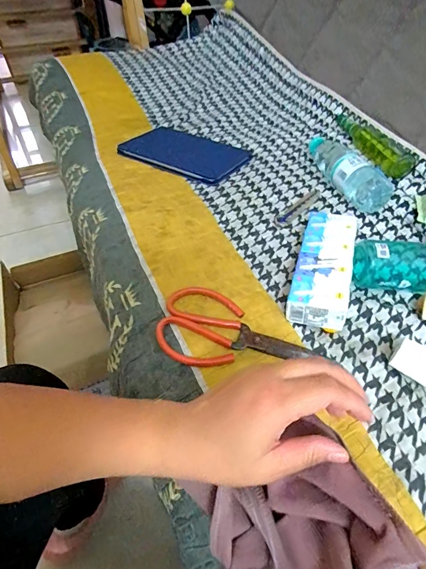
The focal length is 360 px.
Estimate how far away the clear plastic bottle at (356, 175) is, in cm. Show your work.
Endpoints: (314, 137), (383, 207)
Actual size ~ 18.6 cm
Apparent size = sqrt((383 - 314)**2 + (207 - 137)**2) = 98 px
Depth = focal length * actual size / apparent size = 360 * 18.6 / 98 = 68.3 cm
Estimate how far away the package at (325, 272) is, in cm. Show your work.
Endpoints: (337, 214), (314, 327)
Actual size ~ 16.6 cm
Apparent size = sqrt((337 - 314)**2 + (327 - 214)**2) = 115 px
Depth = focal length * actual size / apparent size = 360 * 16.6 / 115 = 52.0 cm
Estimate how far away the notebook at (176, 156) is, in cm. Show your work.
Endpoints: (128, 140), (236, 171)
Actual size ~ 24.2 cm
Apparent size = sqrt((236 - 128)**2 + (171 - 140)**2) = 112 px
Depth = focal length * actual size / apparent size = 360 * 24.2 / 112 = 77.8 cm
